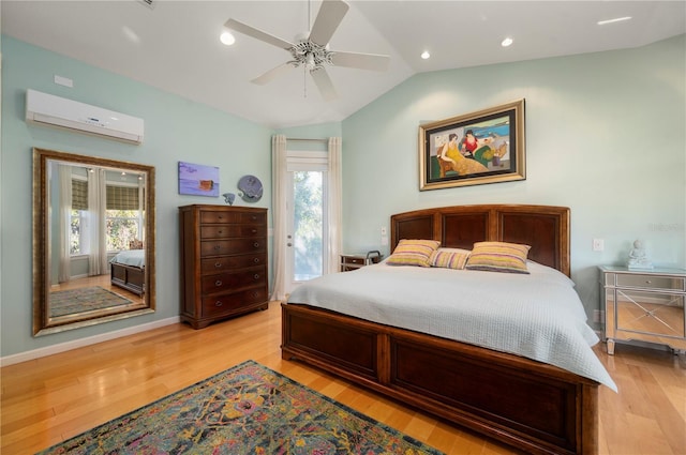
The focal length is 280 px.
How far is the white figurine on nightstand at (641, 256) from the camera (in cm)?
245.5
